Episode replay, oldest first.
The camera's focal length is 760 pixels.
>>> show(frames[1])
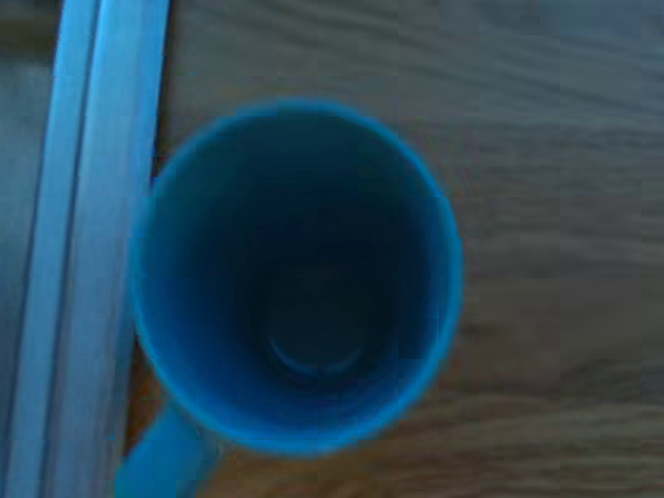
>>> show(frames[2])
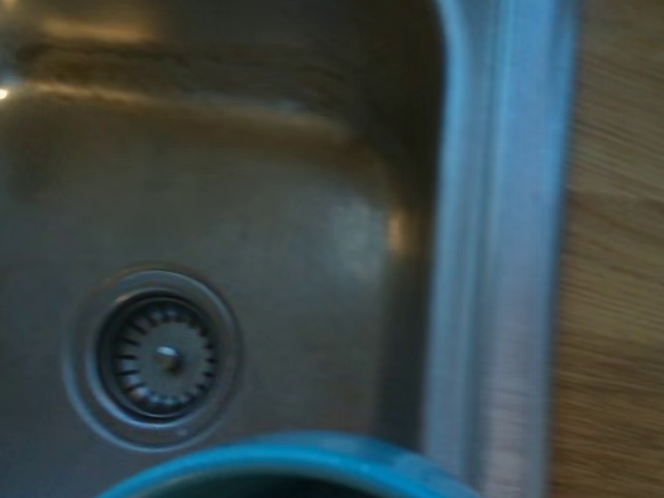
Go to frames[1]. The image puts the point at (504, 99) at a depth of 30.5 centimeters.
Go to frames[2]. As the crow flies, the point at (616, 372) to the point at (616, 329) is 1.6 centimeters.
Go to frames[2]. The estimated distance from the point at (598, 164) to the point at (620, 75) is 3.8 centimeters.
